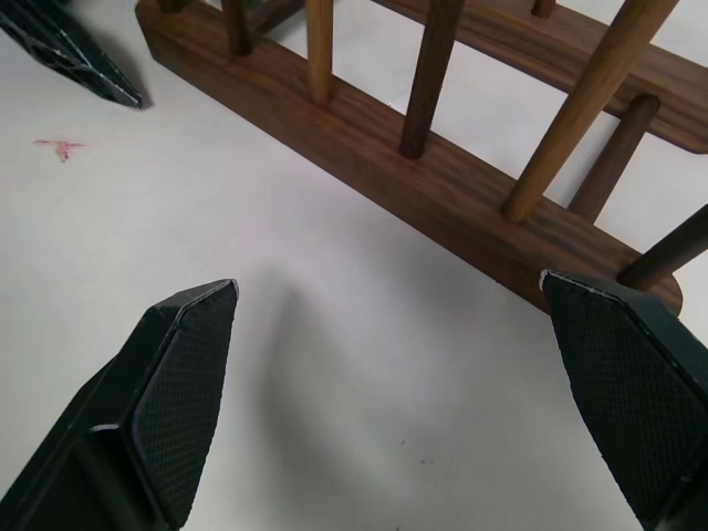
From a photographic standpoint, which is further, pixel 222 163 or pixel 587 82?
pixel 222 163

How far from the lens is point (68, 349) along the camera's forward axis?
0.395 feet

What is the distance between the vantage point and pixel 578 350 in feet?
0.279

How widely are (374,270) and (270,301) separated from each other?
0.034 meters

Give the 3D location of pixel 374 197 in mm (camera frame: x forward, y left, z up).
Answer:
(150, -9, 23)

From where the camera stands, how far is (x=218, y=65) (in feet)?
0.524

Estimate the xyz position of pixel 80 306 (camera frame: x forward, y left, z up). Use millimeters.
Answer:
(127, 78, -12)

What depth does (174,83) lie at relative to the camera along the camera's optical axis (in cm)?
17.6

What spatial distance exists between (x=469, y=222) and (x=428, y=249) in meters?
0.017

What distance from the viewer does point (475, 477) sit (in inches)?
4.32

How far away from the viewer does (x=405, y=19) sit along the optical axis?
20.1 centimetres

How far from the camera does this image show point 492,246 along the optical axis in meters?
0.131

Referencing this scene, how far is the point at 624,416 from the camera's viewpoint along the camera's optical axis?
7.1 centimetres

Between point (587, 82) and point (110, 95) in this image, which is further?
point (110, 95)

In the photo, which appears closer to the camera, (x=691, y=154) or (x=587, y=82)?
(x=587, y=82)

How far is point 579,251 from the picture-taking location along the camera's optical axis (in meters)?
0.128

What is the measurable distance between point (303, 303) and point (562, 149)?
0.268 ft

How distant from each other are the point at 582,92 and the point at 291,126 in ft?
0.305

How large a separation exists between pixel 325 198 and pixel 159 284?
0.198 ft

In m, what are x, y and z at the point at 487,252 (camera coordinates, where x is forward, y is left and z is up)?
(0.134, -0.043, 0.004)

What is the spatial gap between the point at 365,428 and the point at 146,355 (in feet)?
0.224
